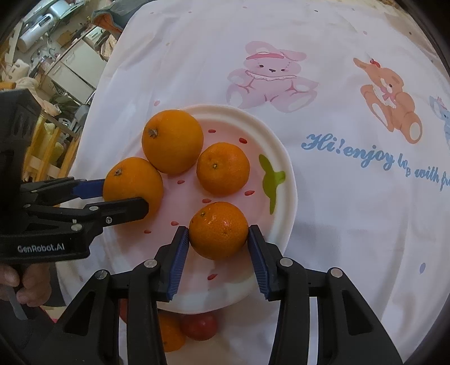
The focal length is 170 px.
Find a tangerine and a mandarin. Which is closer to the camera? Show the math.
Tangerine: at (222, 165), depth ≈ 13.1 cm
Mandarin: at (219, 227), depth ≈ 10.5 cm
Comparison: 10.5 < 13.1
Closer to the camera: mandarin
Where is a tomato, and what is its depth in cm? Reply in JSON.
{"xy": [199, 327], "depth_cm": 10.3}
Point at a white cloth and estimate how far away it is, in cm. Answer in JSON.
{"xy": [346, 191], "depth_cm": 11.2}
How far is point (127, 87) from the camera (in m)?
0.24
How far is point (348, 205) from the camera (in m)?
0.11
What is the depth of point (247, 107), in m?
0.17
